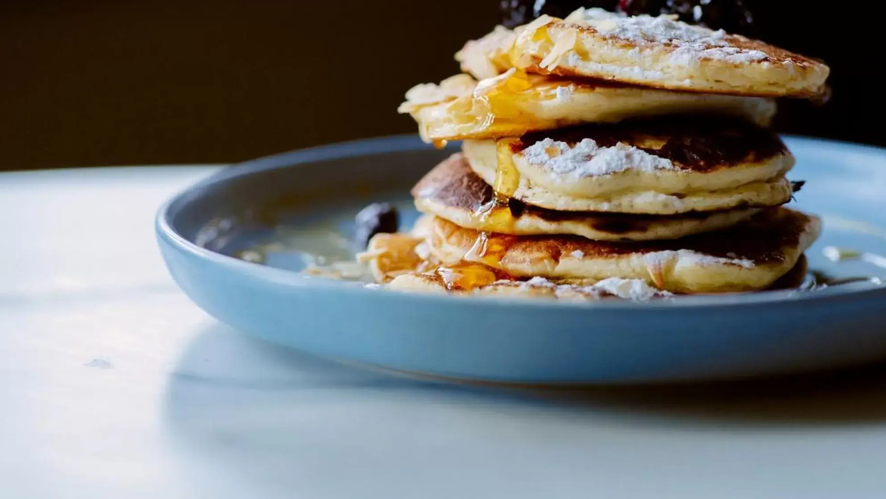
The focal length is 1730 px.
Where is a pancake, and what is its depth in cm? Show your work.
Pixel: (552, 288)
Edges: (385, 285), (802, 285)
Span in the image = 802 - 385 = 417 px
Physical span ≈ 12.1 cm
Depth = focal length * physical span / span in the image = 1730 * 12.1 / 417 = 50.2 cm
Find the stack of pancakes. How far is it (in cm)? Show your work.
Pixel: (606, 166)
Edges: (372, 239), (824, 96)
Span in the image = sqrt((824 - 372)^2 + (239 - 96)^2) = 474 px
Physical span ≈ 14.1 cm
Depth = focal length * physical span / span in the image = 1730 * 14.1 / 474 = 51.5 cm
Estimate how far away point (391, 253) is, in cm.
57.4
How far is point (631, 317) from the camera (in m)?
0.418
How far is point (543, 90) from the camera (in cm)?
51.6
